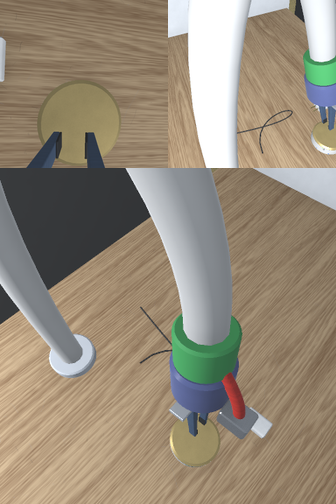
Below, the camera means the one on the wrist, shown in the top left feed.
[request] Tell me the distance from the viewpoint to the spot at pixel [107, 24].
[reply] 20.1cm, roughly.
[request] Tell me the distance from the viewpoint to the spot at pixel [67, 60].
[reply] 19.0cm, roughly.
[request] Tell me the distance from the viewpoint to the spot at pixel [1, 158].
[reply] 17.1cm, roughly.
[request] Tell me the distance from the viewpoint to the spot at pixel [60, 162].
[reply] 18.0cm, roughly.
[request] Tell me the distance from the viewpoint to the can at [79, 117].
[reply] 15.2cm, roughly.
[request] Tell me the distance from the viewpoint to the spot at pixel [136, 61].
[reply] 20.4cm, roughly.
